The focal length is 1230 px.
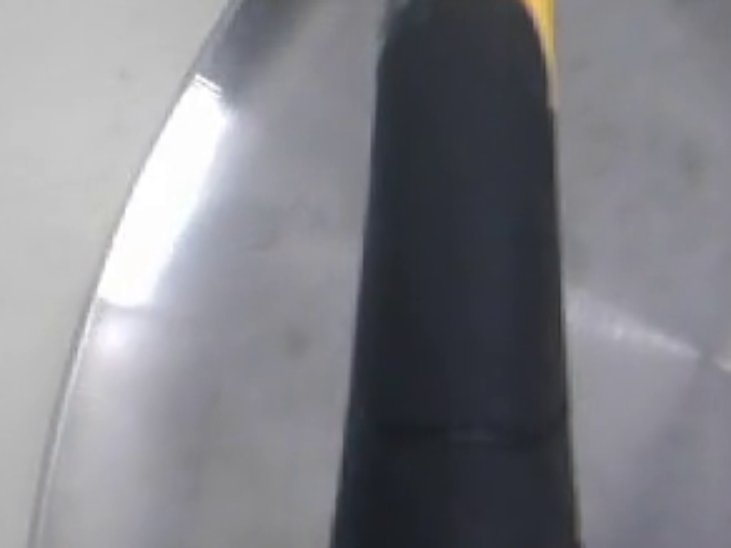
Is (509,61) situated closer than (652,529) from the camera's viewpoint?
Yes

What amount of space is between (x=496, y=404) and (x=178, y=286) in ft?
0.530

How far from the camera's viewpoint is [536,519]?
0.084 metres

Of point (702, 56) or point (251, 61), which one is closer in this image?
point (702, 56)

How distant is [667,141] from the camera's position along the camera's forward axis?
175 millimetres

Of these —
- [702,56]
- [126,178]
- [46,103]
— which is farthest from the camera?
[46,103]

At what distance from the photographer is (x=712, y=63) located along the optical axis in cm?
17.4

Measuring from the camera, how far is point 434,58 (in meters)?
0.102

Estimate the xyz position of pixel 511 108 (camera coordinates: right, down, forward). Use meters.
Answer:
(0.012, -0.013, 0.100)

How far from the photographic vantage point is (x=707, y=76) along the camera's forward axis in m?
0.174

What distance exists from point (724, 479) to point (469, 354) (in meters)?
0.074

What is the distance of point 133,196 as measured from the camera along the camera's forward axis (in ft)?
0.830

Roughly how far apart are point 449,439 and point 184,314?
0.158 meters

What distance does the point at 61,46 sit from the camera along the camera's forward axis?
0.344 metres

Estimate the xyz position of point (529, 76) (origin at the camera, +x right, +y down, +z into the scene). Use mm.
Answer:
(14, -16, 103)

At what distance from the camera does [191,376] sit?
231 millimetres

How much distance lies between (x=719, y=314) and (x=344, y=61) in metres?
0.099

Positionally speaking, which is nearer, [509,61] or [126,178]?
[509,61]

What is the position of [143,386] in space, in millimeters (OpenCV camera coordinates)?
(-42, 21, 237)

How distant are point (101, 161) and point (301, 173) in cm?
9.0

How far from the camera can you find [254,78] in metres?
0.244

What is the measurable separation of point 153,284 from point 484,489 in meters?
0.169

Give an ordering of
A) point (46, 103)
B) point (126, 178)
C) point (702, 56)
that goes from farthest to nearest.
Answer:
point (46, 103) > point (126, 178) > point (702, 56)
